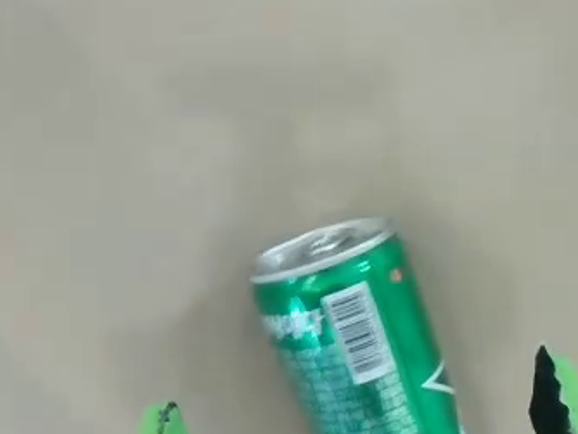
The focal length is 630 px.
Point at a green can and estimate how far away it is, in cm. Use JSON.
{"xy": [343, 313], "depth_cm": 18.5}
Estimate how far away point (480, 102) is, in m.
0.230
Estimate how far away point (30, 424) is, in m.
0.229
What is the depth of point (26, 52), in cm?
21.0
